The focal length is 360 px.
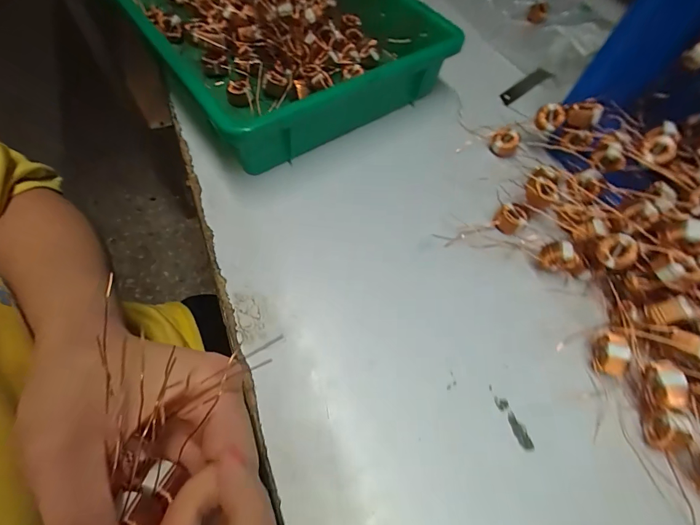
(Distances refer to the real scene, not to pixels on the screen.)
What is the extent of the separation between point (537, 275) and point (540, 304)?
0.084ft

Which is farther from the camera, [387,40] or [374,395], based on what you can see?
[387,40]

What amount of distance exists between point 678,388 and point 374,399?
18.0cm

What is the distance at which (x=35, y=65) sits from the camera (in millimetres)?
1384

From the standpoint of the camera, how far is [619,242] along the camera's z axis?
23.7 cm

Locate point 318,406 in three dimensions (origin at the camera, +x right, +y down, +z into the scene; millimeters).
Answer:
(-20, 91, 226)

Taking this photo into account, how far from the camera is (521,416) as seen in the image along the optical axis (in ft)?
0.746

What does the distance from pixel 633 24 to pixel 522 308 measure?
22.6 cm

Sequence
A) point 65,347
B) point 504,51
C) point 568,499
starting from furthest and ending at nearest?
point 504,51 > point 568,499 > point 65,347

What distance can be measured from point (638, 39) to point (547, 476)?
32.4 centimetres

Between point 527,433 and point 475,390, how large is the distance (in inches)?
1.51

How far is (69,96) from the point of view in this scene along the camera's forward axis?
1.422m

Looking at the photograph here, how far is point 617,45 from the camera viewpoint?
10.91 inches

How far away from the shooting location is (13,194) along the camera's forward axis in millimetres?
248

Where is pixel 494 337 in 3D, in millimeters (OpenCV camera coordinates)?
(101, 53, 248)

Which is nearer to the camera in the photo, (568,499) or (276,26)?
(568,499)

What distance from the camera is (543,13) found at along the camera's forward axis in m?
0.453

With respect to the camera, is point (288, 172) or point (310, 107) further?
point (288, 172)

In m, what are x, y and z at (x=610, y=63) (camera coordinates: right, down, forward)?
(0.212, -0.162, 0.289)

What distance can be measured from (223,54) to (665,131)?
15.26 inches

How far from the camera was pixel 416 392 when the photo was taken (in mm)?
233

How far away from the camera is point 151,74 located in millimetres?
737

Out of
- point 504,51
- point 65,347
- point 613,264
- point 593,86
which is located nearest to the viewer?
point 65,347
